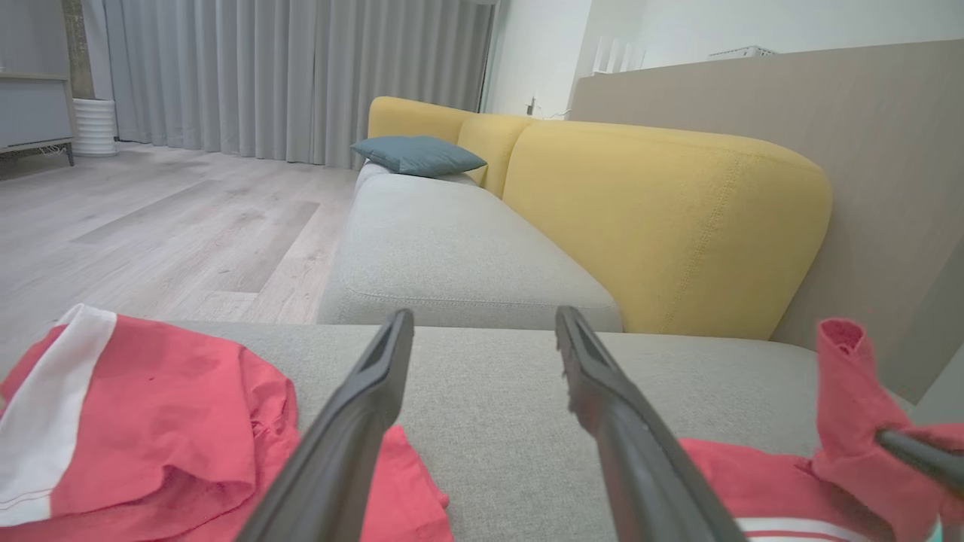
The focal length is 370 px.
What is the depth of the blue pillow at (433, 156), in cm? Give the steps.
True size ~ 53.3 cm
Edge pixels: (364, 156), (478, 156)
Apparent size = 478 - 364 = 114 px
Distance from the camera = focal length * true size / apparent size = 370 * 53.3 / 114 = 173.0 cm
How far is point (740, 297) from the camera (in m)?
0.685
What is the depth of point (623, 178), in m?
0.832
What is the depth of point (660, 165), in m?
0.734
